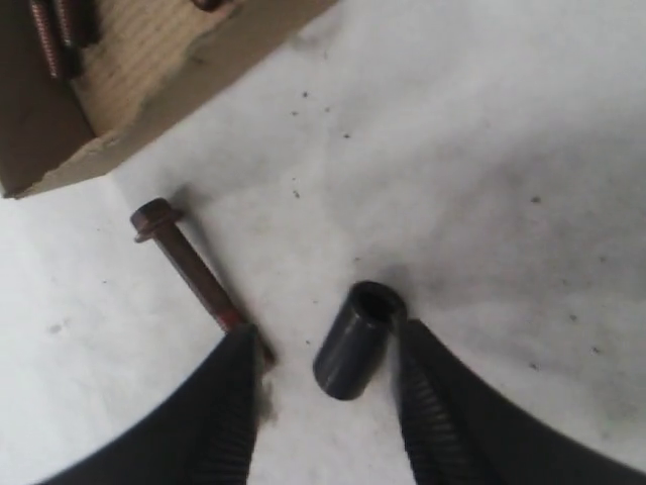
**What's the real length of the sleeve, longest dimension?**
0.037 m

**How wide is the sleeve from the gripper's point of view?**
0.017 m

